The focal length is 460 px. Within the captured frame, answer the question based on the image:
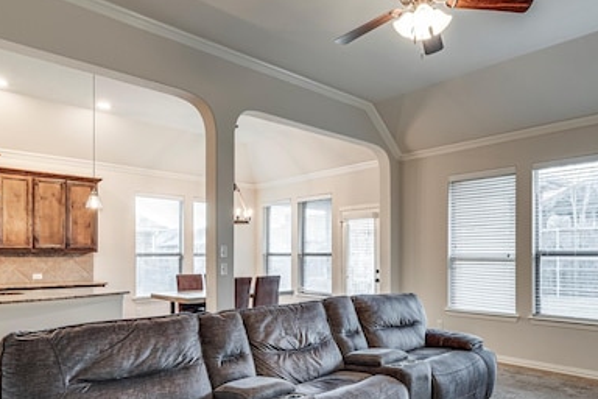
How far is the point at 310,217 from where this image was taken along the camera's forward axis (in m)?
8.35

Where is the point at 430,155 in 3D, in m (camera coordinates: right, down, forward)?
(1.79, -0.58, 6.32)

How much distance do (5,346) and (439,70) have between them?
4.57 meters

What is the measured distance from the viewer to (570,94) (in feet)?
15.7

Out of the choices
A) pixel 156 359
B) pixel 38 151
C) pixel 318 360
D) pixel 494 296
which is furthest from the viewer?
pixel 38 151

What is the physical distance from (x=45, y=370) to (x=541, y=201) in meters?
5.13

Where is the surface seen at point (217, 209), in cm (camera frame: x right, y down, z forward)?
(-74, 11, 427)

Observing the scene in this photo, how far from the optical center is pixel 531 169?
534 centimetres

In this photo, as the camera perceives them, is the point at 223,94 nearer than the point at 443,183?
Yes

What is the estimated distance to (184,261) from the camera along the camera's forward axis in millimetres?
8079

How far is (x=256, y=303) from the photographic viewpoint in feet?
19.3

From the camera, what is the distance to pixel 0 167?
6.27 m

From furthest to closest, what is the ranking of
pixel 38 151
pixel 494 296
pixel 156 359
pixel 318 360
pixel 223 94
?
pixel 38 151, pixel 494 296, pixel 223 94, pixel 318 360, pixel 156 359

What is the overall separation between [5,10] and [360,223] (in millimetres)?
5369

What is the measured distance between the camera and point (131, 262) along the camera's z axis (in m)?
7.45

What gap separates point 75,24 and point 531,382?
515cm

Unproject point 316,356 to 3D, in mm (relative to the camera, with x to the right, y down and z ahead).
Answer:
(134, 1153, 3283)

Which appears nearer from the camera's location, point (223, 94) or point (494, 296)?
point (223, 94)

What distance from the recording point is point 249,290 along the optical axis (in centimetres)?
576

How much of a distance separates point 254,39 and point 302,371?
113 inches

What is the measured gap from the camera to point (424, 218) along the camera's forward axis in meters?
6.32

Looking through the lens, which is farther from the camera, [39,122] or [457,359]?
[39,122]

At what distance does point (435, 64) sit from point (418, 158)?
1.78m
